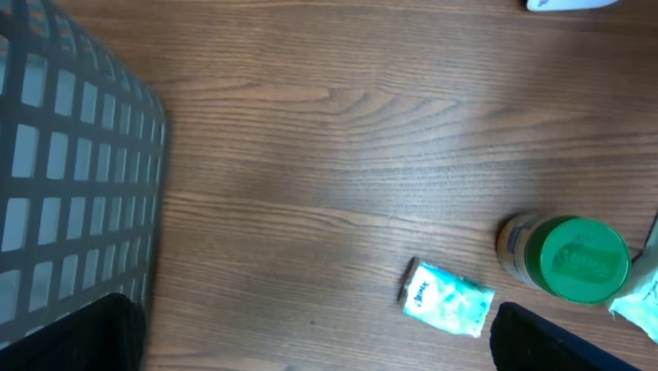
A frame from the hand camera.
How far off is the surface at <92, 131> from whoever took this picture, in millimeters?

234 millimeters.

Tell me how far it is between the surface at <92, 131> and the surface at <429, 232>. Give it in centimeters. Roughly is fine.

30 centimeters.

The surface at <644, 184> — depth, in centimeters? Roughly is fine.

37 centimeters.

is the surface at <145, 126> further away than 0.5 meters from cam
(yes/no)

No.

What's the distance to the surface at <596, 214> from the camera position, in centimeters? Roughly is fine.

37 centimeters.

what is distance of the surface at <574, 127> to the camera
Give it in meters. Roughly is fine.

0.37 meters.

